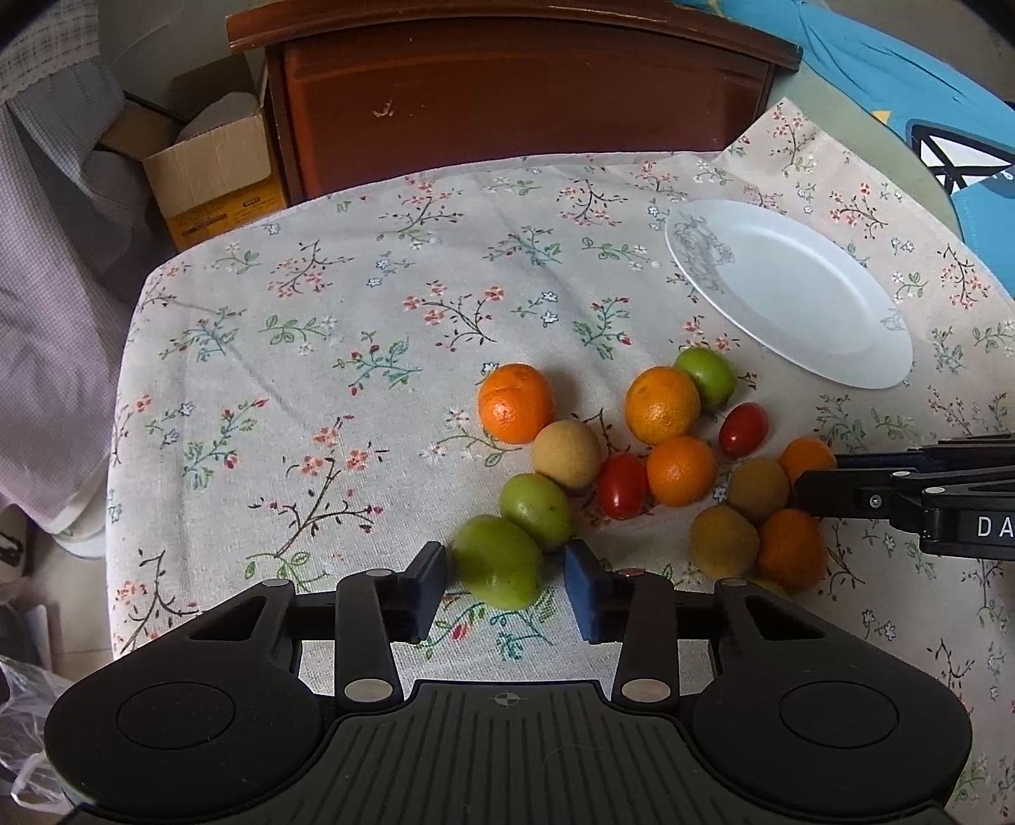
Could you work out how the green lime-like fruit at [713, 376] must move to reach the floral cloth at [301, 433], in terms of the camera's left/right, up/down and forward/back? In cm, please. left 19 centimetres, down 3 centimetres, back 0 centimetres
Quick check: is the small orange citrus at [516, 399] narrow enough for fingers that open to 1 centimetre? no
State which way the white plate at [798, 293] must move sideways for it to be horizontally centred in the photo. left
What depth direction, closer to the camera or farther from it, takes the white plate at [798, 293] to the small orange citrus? closer
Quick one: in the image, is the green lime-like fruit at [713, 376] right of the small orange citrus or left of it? right
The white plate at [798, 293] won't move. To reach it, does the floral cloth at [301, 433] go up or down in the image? up
